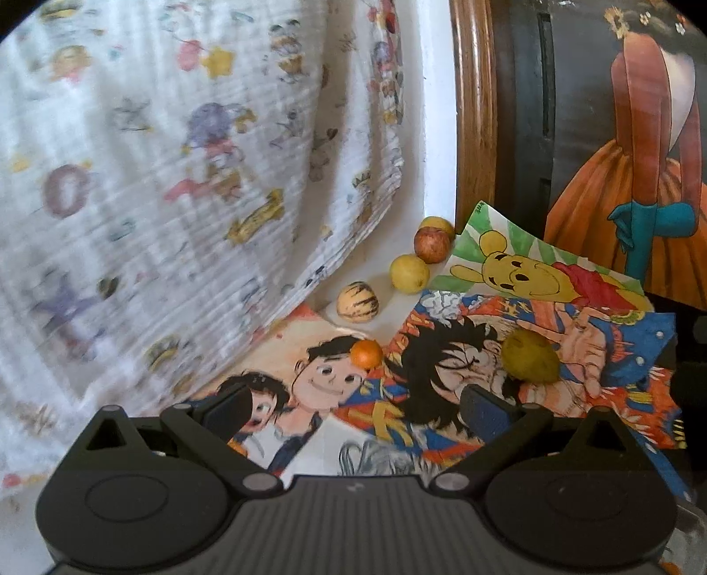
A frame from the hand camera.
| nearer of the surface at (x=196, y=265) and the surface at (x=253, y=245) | surface at (x=196, y=265) |
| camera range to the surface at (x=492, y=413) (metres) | 0.106 |
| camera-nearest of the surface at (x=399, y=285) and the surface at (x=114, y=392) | surface at (x=114, y=392) |
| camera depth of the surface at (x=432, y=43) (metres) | 0.458 |
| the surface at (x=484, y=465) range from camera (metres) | 0.066 |
